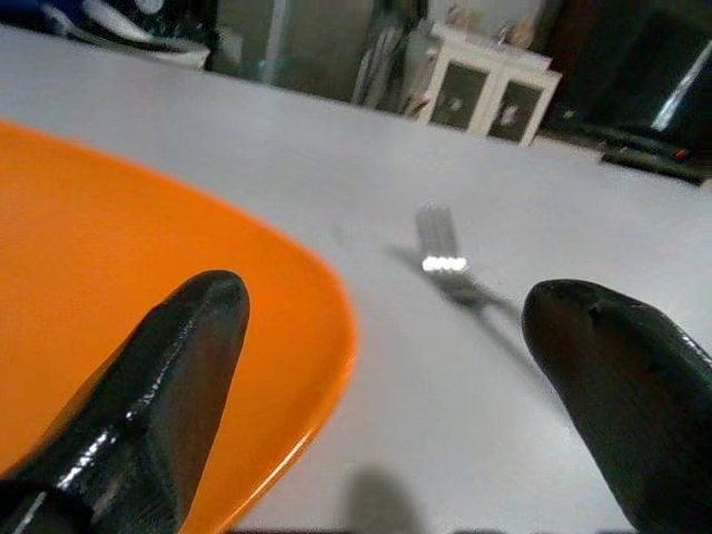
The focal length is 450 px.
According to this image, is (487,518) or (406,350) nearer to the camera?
(487,518)

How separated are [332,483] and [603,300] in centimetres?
7.3

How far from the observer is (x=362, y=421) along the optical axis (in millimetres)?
125

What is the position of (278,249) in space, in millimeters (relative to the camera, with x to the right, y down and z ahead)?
(-33, -5, 188)

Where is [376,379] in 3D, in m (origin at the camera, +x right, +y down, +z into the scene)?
(0.006, 0.037, 0.141)

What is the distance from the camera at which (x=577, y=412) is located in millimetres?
86

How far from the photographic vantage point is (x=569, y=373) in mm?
89

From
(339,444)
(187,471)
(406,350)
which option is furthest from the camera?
(406,350)

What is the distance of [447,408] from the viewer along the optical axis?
0.14m

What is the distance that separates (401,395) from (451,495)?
3.2 cm

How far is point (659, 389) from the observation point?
66mm

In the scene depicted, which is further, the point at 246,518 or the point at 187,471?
the point at 246,518

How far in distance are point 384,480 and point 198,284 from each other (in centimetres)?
6.9

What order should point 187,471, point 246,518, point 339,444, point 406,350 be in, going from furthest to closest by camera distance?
point 406,350, point 339,444, point 246,518, point 187,471

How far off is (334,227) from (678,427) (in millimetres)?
189

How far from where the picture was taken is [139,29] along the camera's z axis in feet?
2.01

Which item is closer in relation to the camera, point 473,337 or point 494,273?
point 473,337

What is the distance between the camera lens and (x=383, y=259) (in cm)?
22.0

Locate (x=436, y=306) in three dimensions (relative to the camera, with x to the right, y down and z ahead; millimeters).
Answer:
(34, 19, 194)

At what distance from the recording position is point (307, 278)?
0.18m

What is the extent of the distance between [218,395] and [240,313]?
17mm

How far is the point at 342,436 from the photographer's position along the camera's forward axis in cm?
11.9

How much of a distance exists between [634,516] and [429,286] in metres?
0.14
